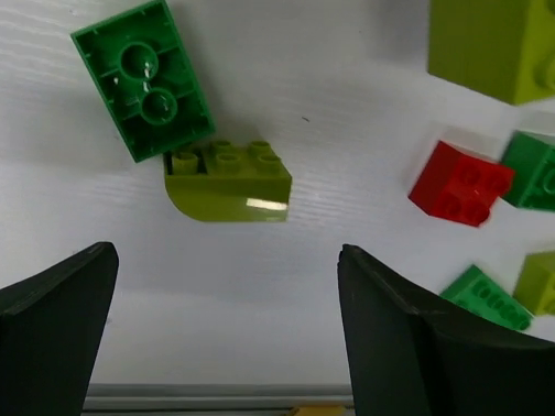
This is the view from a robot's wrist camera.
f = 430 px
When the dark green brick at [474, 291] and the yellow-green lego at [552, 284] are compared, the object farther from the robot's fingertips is the yellow-green lego.
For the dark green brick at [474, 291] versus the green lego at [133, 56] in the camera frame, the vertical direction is down.
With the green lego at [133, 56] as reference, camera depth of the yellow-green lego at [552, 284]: farther.
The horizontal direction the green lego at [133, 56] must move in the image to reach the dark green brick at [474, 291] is right.
